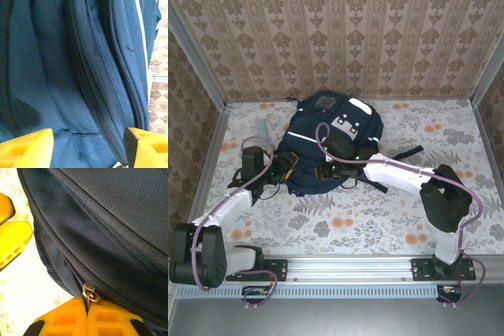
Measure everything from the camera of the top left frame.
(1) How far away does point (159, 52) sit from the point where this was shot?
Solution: about 0.665 m
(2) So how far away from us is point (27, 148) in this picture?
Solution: about 0.067 m
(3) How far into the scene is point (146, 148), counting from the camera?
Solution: about 0.062 m
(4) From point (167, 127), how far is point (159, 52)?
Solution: about 0.409 m
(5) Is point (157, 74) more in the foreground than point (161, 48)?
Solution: nope
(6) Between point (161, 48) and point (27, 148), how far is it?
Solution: about 0.717 m
